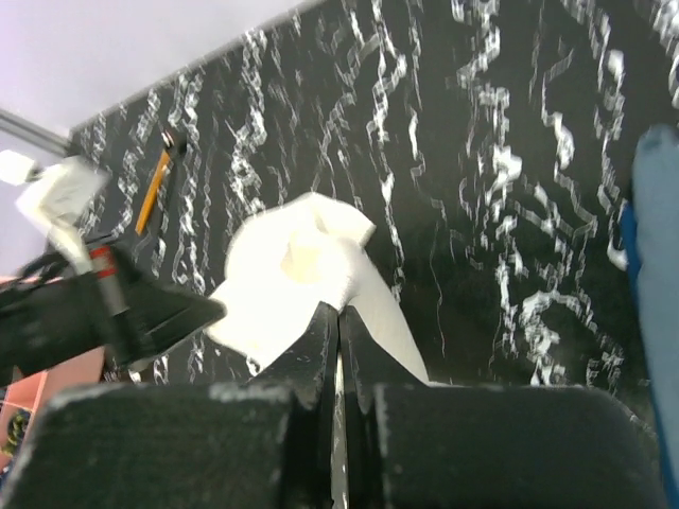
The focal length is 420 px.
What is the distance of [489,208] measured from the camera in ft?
1.312

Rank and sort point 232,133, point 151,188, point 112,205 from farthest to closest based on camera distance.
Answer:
point 112,205
point 151,188
point 232,133

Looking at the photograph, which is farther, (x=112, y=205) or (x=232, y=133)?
(x=112, y=205)

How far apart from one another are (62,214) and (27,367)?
0.333 feet

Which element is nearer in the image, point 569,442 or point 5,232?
point 569,442

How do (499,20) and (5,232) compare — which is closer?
(499,20)

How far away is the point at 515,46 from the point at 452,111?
0.301 ft

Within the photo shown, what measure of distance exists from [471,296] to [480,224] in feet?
0.233

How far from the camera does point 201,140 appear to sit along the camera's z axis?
654mm

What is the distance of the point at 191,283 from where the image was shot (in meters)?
0.575

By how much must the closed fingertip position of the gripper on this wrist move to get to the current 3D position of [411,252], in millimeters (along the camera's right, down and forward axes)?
(71, -26, 278)

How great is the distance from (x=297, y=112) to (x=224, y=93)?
0.169 metres

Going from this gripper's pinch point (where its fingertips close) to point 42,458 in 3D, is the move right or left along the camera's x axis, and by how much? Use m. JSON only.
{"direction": "left", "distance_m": 0.021}

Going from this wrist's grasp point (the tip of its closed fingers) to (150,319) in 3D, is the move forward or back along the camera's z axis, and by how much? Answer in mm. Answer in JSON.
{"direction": "forward", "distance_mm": 170}

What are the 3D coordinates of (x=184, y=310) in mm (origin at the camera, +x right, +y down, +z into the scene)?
(-133, 42, 344)

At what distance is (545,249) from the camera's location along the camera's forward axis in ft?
1.199

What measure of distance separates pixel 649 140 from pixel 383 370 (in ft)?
1.207

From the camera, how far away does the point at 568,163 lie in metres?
0.376

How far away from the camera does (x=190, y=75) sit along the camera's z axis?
2.362 ft

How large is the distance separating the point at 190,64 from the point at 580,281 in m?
0.705

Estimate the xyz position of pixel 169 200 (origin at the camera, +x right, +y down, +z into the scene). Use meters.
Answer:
(-0.275, -0.092, 0.652)

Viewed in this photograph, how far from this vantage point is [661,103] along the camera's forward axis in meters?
0.352

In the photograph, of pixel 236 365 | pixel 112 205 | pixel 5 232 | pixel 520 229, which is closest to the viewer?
pixel 520 229

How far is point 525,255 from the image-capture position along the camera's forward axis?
1.221 ft

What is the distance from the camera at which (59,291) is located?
0.282m

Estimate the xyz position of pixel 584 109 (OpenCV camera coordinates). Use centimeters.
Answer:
(22.3, -13.9, 38.2)

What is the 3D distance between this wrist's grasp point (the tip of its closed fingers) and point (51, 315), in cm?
23.1
